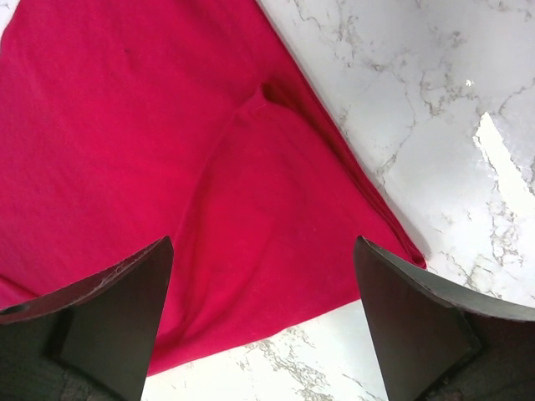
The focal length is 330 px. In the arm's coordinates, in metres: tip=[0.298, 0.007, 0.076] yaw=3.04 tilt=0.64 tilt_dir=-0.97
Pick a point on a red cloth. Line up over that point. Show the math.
Red cloth: at (156, 119)
Where the gripper would land: (306, 199)
Gap right in the picture ≈ -0.111 m
Gap up in the picture ≈ 0.042 m
Picture right, in the arm's axes = (cos(yaw), sin(yaw)) = (cos(3.04), sin(3.04)) = (-0.995, 0.101)
Picture up, in the arm's axes = (-sin(yaw), cos(yaw)) = (-0.101, -0.995)
Move = gap right × picture right + gap up × picture up = -0.111 × (-0.995, 0.101) + 0.042 × (-0.101, -0.995) = (0.106, -0.053) m
Goal = tip + move = (0.298, 0.007) + (0.106, -0.053) = (0.404, -0.046) m
Distance to move = √(0.106² + (-0.053)²) = 0.119 m
Lined up to begin with (within 0.02 m)? 0.119 ≥ 0.02, so no
